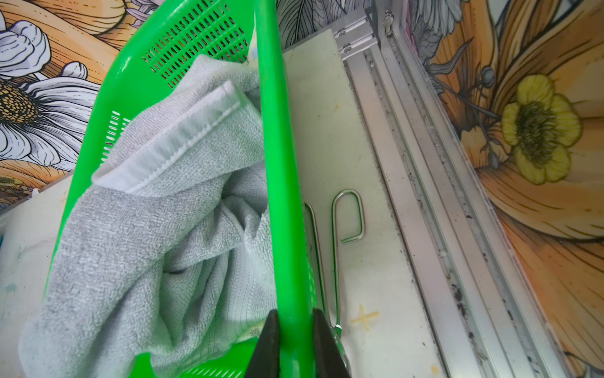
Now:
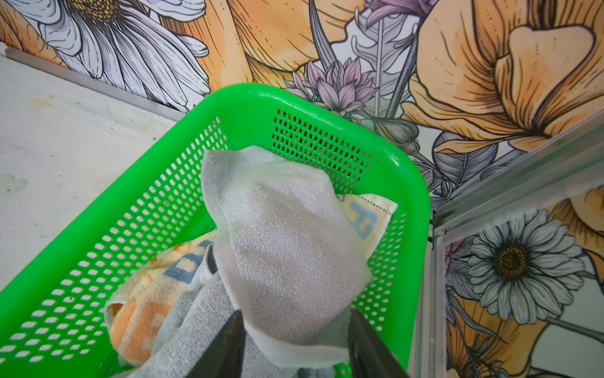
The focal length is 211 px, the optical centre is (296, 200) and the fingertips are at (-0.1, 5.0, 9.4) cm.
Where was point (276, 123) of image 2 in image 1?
[155, 70]
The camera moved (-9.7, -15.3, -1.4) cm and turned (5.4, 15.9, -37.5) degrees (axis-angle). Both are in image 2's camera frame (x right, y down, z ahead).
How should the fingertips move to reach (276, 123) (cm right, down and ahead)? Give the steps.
Same point in image 1: (155, 70)
Lens distortion: small
With the camera's turn undone = (155, 70) rotated by (-5.4, -15.9, 37.5) degrees = (197, -7)
Disparity in y = -7 - 123 = -130 px
Pixels from centre = -7 - 200 = -207 px
Depth = (focal length × move down - pixels from centre × move ahead) / disparity = (211 × (-15.3) - (-207) × (-1.4)) / (-130) = (-3228.3 - 289.8) / (-130) = -3518.1 / (-130) = 27.1 cm
Right of the camera ≈ -2.5 cm
Down from the camera ≈ -9.2 cm
From the fingertips = (right, down, depth) - fingertips = (-2.5, -9.2, 27.1) - (-0.1, 5.0, 9.4) = (-2.4, -14.2, 17.7) cm
Would the fingertips close on that exact spot? no
